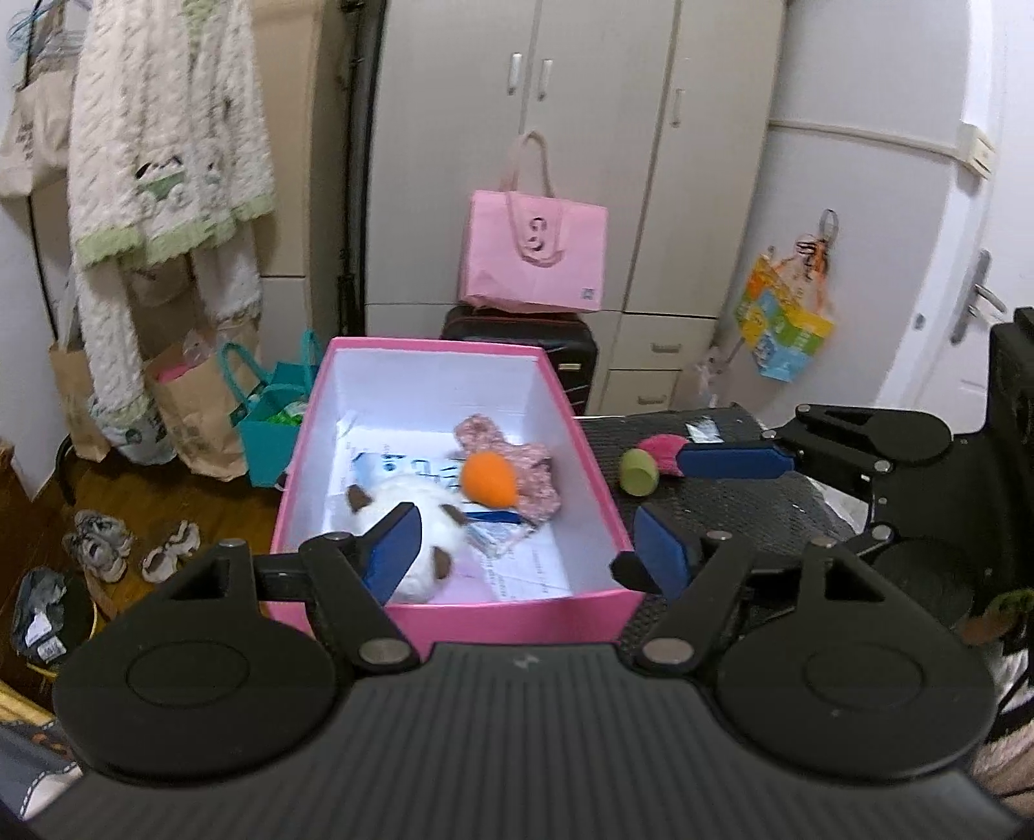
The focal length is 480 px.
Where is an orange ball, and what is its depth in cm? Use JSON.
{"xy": [486, 477], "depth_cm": 35.9}
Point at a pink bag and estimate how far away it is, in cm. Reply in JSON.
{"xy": [536, 252], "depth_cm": 104.5}
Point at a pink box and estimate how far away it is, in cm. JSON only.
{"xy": [382, 392], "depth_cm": 46.6}
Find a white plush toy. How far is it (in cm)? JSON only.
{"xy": [443, 520], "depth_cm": 28.0}
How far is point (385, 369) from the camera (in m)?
0.45
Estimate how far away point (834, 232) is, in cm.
90.9
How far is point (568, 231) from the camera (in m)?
1.05
